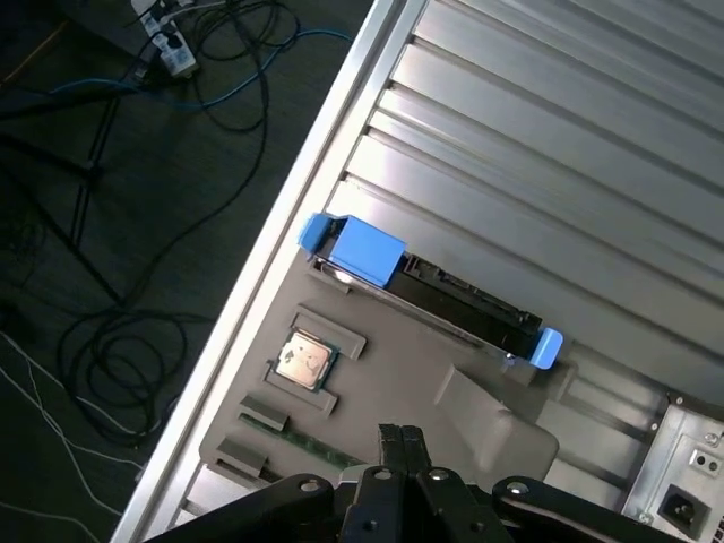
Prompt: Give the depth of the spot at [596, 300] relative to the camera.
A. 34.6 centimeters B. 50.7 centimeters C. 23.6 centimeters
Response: A.

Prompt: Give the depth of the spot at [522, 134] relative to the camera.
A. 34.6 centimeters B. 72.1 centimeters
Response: A.

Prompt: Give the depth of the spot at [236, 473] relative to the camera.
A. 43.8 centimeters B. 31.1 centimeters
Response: B.

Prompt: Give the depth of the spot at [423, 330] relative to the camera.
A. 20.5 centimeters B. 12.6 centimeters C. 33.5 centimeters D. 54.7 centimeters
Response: C.

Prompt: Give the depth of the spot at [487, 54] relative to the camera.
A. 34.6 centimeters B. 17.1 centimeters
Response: A.

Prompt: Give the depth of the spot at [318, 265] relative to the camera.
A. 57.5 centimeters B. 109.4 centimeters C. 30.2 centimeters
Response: C.

